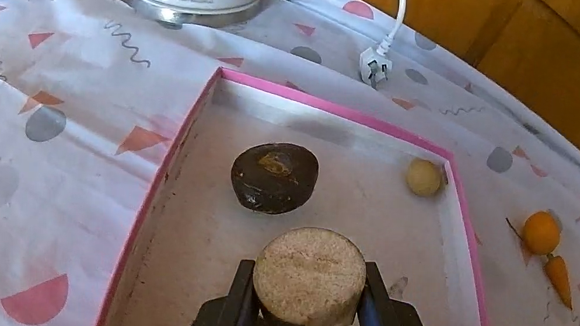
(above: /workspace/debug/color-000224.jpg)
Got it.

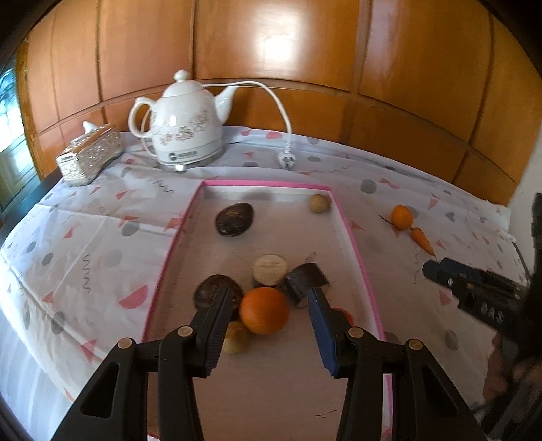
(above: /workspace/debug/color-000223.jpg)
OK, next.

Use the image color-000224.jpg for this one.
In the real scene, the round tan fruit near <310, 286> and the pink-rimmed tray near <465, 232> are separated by 155 mm, point to point.
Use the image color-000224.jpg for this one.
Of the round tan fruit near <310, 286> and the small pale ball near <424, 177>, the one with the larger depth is the small pale ball.
